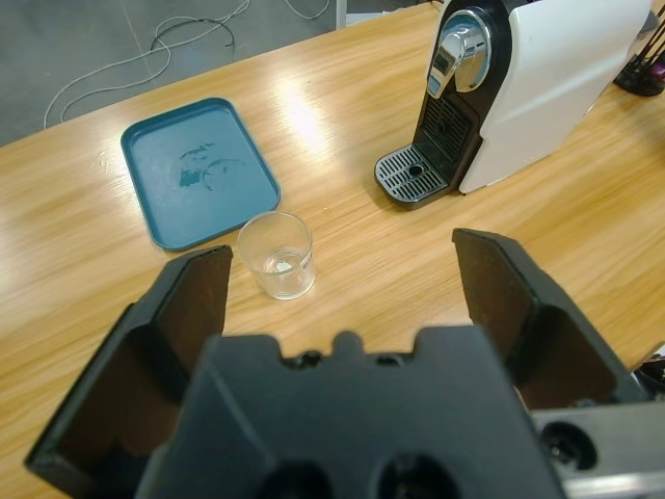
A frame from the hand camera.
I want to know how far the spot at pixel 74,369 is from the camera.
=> 32.8 cm
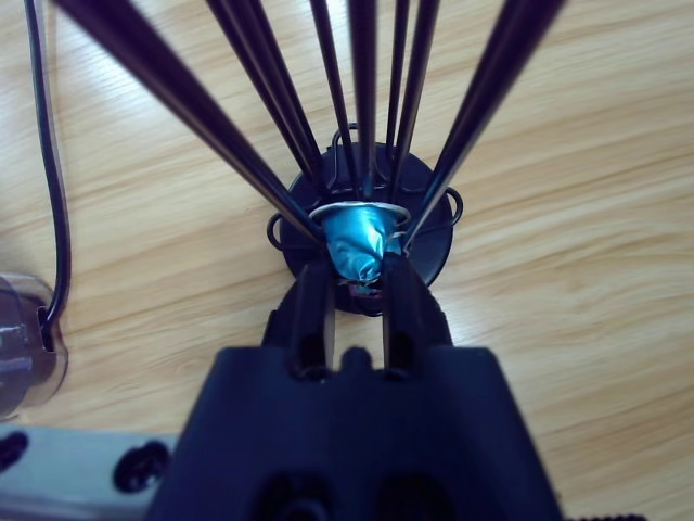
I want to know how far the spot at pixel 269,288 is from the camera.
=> 21.2 cm
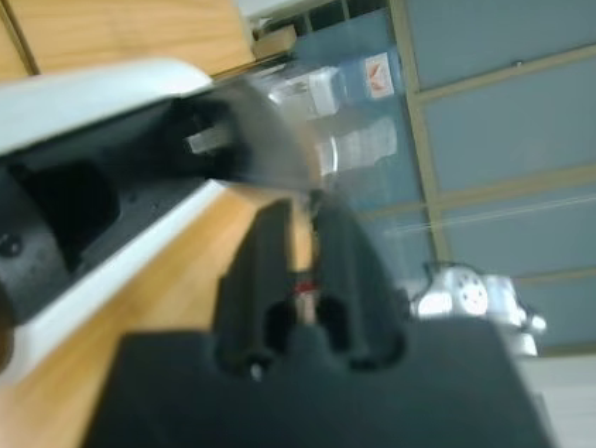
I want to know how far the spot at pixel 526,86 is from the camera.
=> 231.7 cm
